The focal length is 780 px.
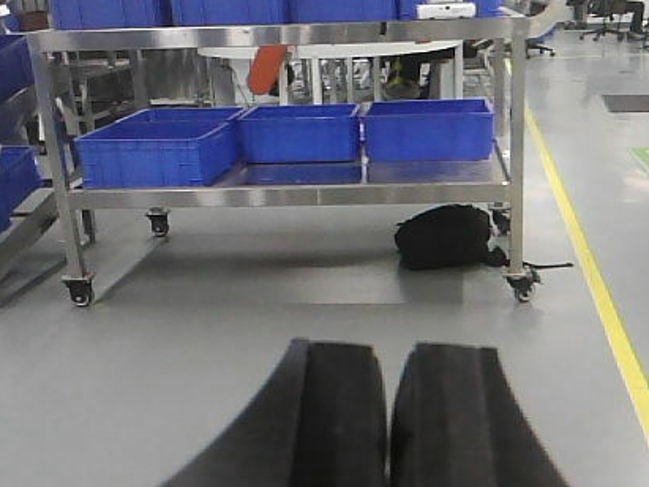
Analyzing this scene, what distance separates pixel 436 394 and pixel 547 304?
2.28 m

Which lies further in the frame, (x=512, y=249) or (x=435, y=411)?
(x=512, y=249)

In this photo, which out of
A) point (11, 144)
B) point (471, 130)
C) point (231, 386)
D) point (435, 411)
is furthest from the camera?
point (11, 144)

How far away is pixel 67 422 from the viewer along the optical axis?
5.985 ft

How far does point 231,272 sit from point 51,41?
35.79 inches

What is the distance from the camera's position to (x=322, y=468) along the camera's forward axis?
0.278 feet

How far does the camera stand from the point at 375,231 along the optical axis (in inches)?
118.41

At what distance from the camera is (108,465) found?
165.0 centimetres

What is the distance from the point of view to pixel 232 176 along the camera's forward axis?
2489 millimetres

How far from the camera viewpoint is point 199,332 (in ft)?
7.34

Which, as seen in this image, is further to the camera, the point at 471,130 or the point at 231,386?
the point at 471,130

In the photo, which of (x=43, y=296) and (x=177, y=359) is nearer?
(x=177, y=359)

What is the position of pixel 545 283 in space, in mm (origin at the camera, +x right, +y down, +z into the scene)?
(699, 128, 2430)

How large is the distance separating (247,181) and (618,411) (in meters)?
1.26

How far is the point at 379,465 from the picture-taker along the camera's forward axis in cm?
8.7

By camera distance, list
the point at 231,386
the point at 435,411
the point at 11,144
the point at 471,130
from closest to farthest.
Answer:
the point at 435,411 → the point at 231,386 → the point at 471,130 → the point at 11,144

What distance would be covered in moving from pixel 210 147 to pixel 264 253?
1.763 feet

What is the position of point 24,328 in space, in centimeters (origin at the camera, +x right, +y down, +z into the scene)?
(-87.3, 24.6, 235.1)

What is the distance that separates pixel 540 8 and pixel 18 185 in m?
1.88

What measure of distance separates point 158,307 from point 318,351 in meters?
2.39

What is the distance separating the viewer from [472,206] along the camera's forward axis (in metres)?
2.60

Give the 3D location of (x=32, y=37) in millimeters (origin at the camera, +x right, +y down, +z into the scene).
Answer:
(-825, -586, 2263)

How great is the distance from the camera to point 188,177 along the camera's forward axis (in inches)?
93.86
